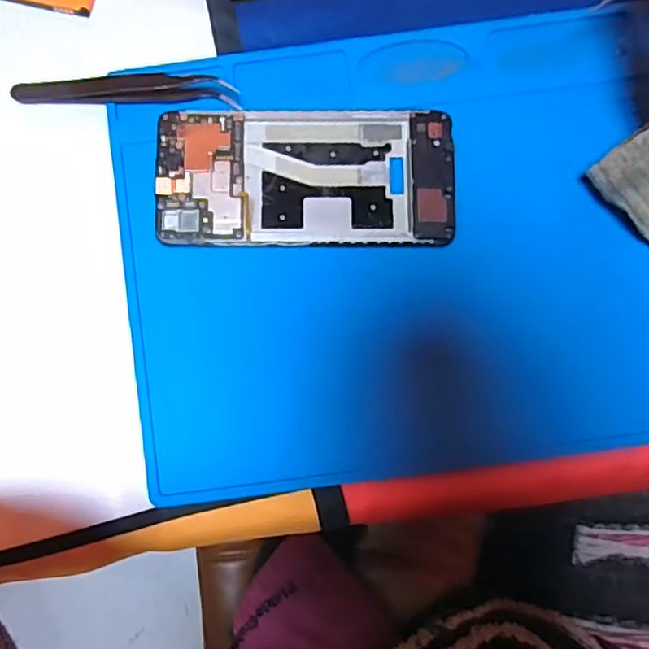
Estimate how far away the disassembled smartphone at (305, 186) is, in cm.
30.5
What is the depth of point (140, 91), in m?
0.30
